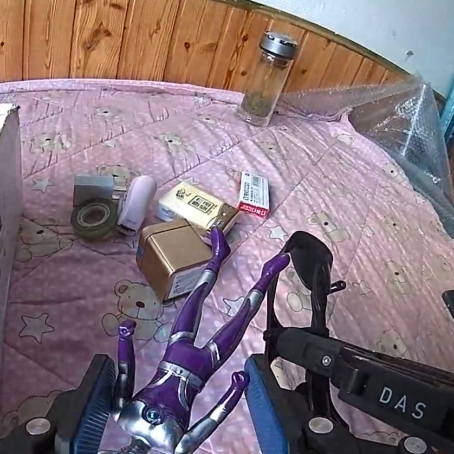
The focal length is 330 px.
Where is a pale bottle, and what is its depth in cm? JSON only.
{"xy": [138, 201], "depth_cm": 31.7}
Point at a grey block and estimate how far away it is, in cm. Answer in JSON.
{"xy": [92, 187], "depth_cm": 32.8}
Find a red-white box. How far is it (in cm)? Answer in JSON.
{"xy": [255, 193], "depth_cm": 40.0}
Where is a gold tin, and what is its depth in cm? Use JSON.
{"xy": [168, 260], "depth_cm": 26.1}
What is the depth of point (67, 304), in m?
0.267
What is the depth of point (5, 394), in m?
0.209
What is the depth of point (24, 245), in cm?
29.6
